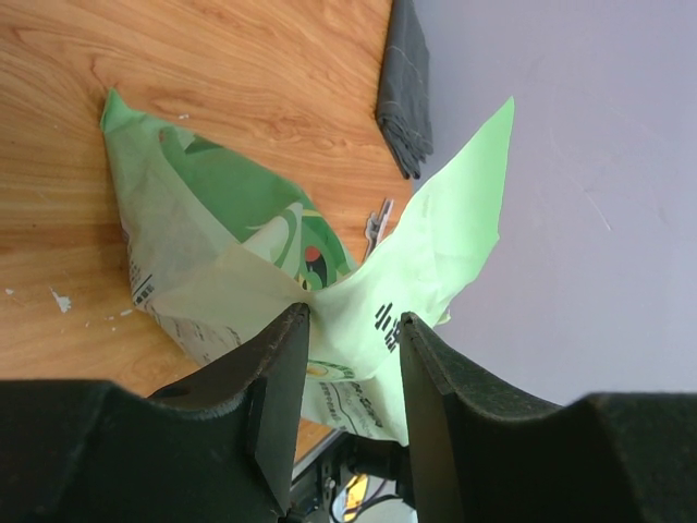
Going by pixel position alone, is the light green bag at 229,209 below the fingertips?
No.
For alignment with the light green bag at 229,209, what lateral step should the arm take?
Left: 6.8 centimetres.
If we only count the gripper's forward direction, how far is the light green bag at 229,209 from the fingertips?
8.3 centimetres.
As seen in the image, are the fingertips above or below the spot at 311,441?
Above.
